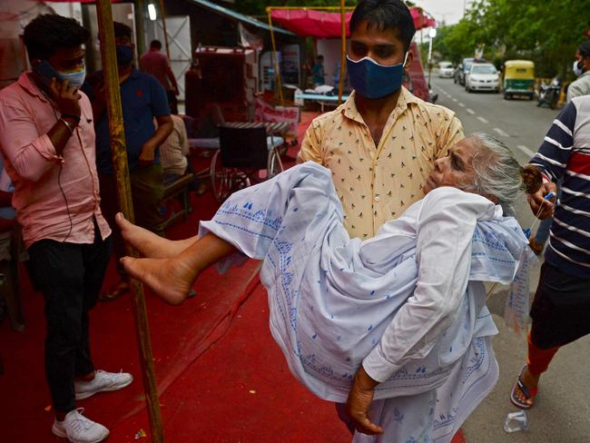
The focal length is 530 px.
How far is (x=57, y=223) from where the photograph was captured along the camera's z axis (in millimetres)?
2488

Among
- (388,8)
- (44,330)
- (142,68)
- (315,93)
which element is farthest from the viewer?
(315,93)

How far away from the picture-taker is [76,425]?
2.65m

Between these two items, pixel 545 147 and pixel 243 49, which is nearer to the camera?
pixel 545 147

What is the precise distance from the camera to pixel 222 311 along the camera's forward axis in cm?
424

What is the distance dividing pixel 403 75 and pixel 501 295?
3265mm

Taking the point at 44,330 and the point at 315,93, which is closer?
the point at 44,330

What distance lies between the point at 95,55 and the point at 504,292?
32.0 ft

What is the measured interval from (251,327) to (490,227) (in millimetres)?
2763

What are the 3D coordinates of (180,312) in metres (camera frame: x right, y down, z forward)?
(-0.90, 0.72, 4.20)

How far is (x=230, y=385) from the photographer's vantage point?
10.7 ft

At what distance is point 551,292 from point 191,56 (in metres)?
14.4

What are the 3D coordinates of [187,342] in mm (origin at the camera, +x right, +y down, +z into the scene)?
(-754, 850, 3738)

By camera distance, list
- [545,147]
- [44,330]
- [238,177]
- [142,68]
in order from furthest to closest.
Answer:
[142,68] > [238,177] > [44,330] > [545,147]

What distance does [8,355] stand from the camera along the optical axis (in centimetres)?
352

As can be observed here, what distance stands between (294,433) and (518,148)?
1007cm

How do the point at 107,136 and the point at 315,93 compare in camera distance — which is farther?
the point at 315,93

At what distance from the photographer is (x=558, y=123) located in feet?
8.02

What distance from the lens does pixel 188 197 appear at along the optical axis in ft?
21.1

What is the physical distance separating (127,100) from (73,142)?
4.52 feet

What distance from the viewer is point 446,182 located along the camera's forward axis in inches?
65.9

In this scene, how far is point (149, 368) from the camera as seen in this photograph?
1891mm

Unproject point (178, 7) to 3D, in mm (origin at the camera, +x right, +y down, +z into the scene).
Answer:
(-3392, -6216, 15500)
